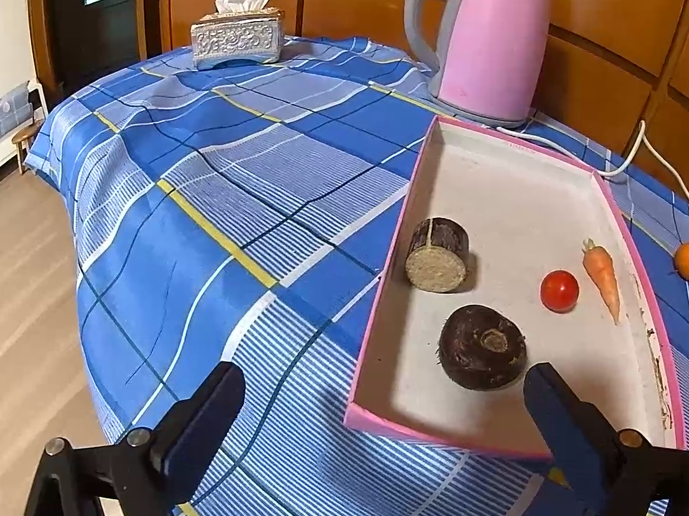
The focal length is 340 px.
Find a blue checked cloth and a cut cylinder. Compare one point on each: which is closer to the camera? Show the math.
Blue checked cloth: at (233, 201), depth ≈ 23.7 cm
Cut cylinder: at (437, 256), depth ≈ 18.2 cm
Compare the depths: 18.2 < 23.7
Answer: cut cylinder
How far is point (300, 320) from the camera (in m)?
0.178
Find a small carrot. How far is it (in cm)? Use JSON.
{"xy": [598, 261], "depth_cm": 22.4}
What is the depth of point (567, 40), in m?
0.413
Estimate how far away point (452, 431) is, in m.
0.146
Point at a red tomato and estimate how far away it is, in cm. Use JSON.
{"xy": [557, 287], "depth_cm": 19.2}
